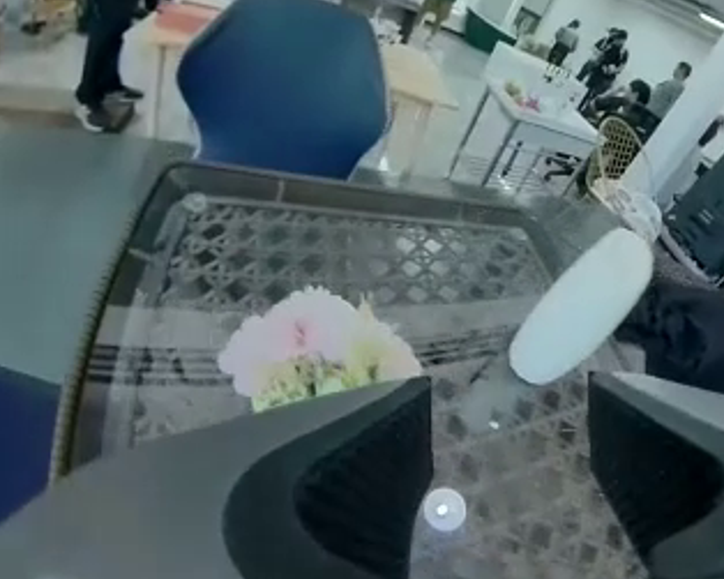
### What distance separates the flowers at pixel 317,342 from the camera (cm)? No need to be exact.
29

### What distance separates the spot at pixel 420,70 from the camera (cm)? No need to be exact.
159

### What distance separates the spot at pixel 360,118 from the camera (cm)? No need to be exact.
71

### What distance separates the spot at pixel 439,390 from the camera (cm)? No need to be exact.
37

